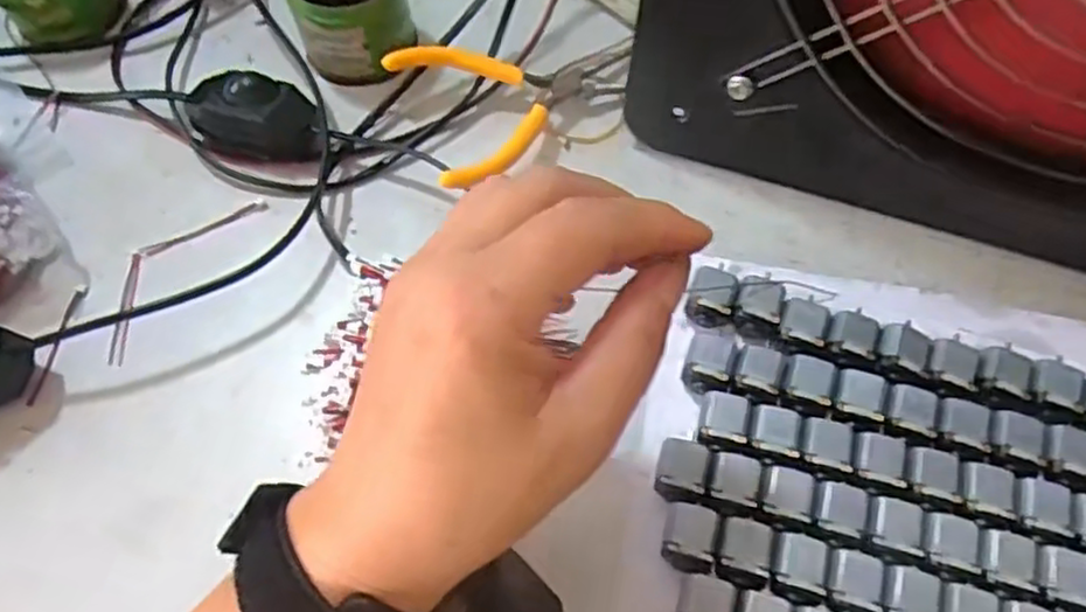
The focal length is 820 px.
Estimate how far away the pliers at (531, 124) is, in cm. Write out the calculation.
Opposite edges: (381, 62), (630, 52)
Physical size parallel to the image plane ~ 12.0 cm
Size in pixels = sqrt((630 - 381)**2 + (62 - 52)**2) = 249 px
Distance = focal length * physical size / size in pixels = 820 * 12.0 / 249 = 39.5 cm
